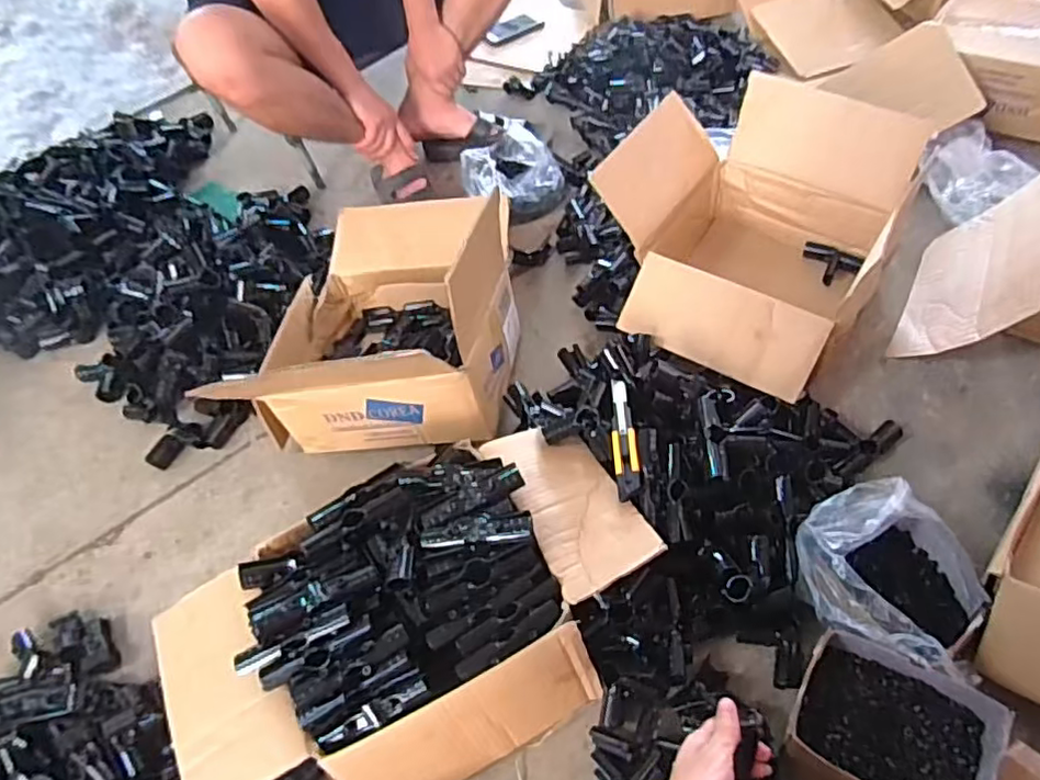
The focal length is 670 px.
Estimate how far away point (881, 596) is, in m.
0.774
